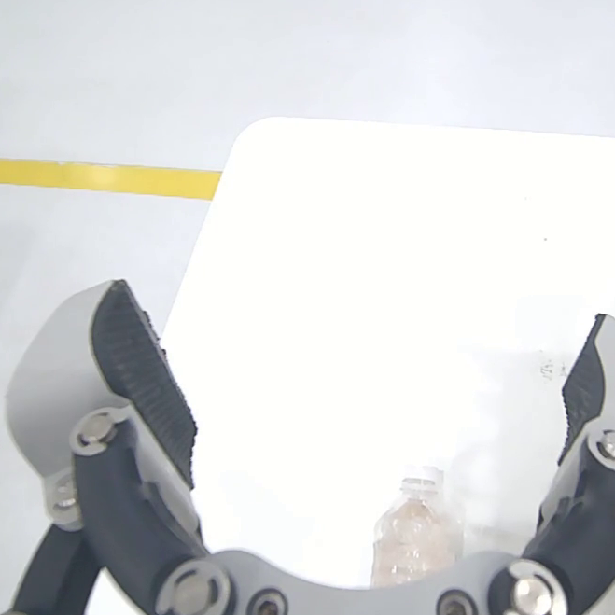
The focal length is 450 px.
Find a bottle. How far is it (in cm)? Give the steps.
Location: (417, 538)
Endpoints: (375, 526), (461, 526)
Apparent size = 461 − 375 = 86 px
Real size ≈ 7.5 cm
Depth = focal length × real size ÷ apparent size = 450 × 7.5 ÷ 86 = 39.2 cm
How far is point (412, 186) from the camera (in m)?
0.51
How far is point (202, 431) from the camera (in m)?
0.44
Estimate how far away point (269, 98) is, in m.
1.41
